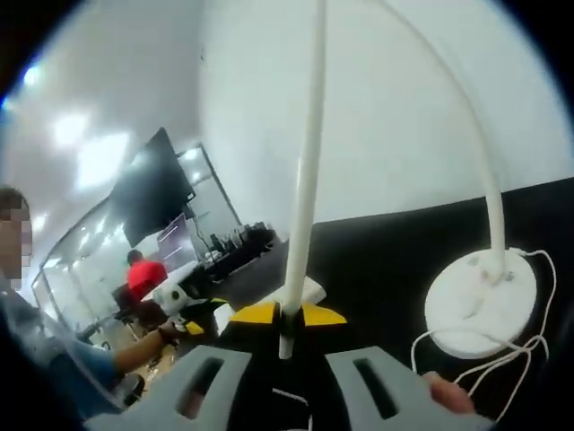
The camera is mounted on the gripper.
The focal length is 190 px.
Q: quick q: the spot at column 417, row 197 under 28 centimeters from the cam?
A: no
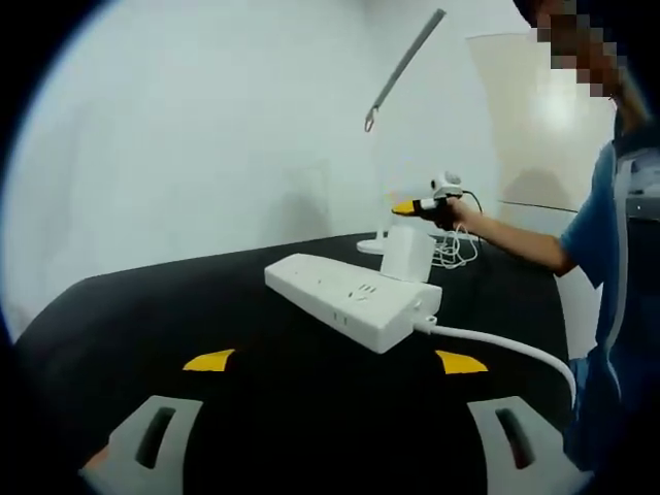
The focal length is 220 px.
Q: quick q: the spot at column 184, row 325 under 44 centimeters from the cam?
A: yes
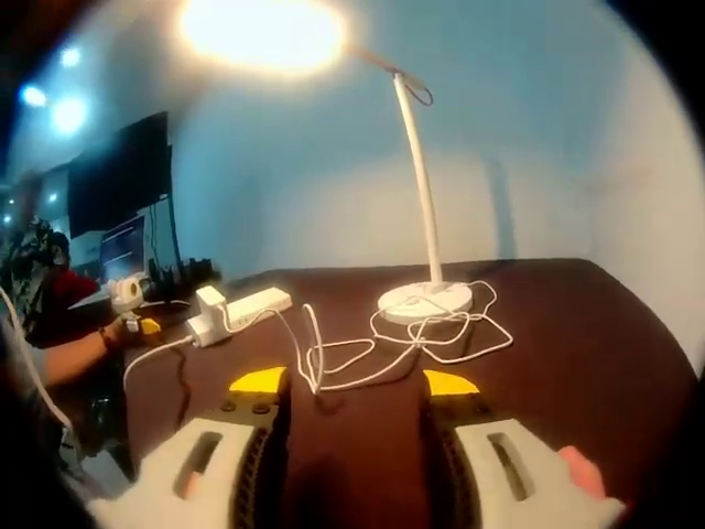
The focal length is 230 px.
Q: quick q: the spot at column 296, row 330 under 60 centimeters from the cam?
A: yes
